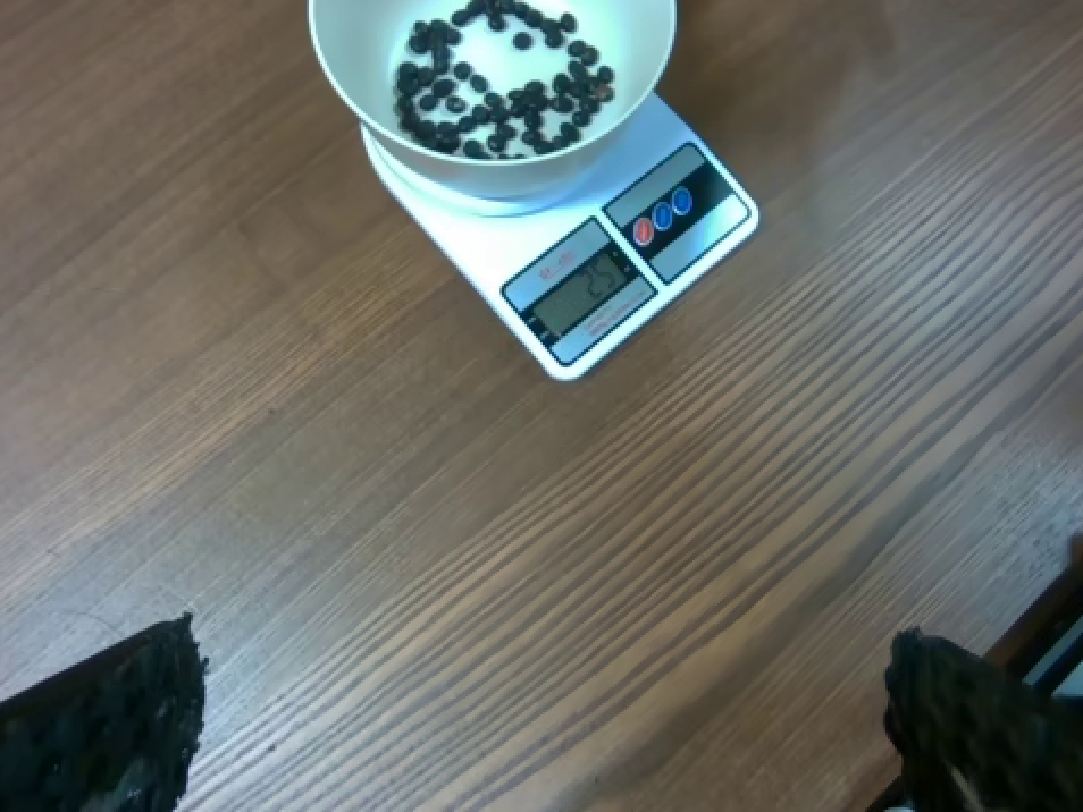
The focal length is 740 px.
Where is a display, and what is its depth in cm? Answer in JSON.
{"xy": [595, 280], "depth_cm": 39.5}
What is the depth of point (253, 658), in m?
0.367
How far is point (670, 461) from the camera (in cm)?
39.7
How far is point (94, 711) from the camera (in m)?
0.075
